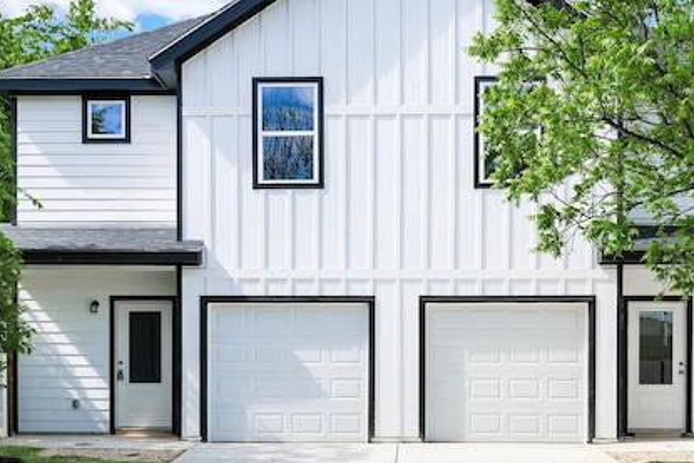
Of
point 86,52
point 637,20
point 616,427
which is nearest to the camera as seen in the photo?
point 637,20

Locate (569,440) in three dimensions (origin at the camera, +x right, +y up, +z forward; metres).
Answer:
(3.39, -3.19, 14.62)

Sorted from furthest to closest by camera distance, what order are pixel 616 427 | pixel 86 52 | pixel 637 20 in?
pixel 86 52
pixel 616 427
pixel 637 20

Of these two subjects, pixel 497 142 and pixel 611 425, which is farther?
pixel 611 425

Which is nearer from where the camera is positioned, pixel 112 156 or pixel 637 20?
pixel 637 20

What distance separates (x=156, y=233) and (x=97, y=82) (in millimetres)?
2639

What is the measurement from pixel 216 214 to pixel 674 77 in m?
7.70

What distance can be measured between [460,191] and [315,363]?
346 centimetres

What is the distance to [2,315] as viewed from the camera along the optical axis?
13.3 meters

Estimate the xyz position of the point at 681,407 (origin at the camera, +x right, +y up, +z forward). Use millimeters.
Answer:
(5313, -2791, 15132)

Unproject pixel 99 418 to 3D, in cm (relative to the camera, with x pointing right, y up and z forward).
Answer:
(-395, -300, 1573)

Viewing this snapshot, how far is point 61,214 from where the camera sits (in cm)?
1611

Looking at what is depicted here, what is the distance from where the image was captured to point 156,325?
1591 centimetres

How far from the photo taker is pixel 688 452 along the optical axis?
13.5 meters

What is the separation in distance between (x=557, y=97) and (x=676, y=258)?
2587mm

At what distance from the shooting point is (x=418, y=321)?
48.3ft

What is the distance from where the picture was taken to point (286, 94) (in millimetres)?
14924

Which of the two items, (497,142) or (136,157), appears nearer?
(497,142)

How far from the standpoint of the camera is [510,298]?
14.6m

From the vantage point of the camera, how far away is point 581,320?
48.2ft

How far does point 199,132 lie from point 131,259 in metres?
2.21

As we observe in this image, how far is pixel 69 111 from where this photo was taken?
16.1 m

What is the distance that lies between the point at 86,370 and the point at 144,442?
5.60 ft
